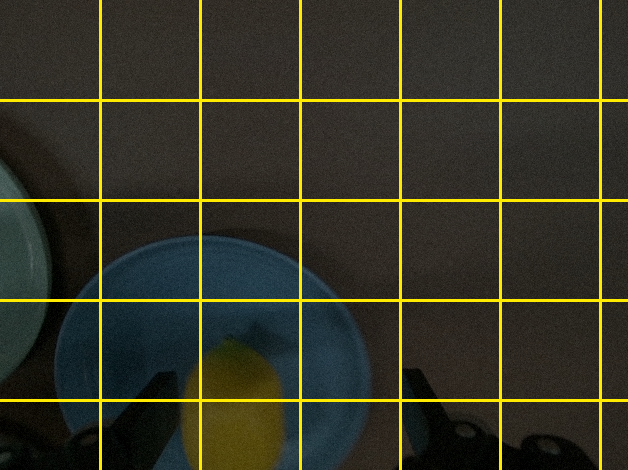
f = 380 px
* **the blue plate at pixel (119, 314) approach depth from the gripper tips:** 3.2 inches
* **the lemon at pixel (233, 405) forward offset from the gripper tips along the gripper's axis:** 1.6 inches
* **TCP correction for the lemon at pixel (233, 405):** 1.3 inches to the left / 1.5 inches down
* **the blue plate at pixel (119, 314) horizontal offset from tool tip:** 4.6 inches to the left
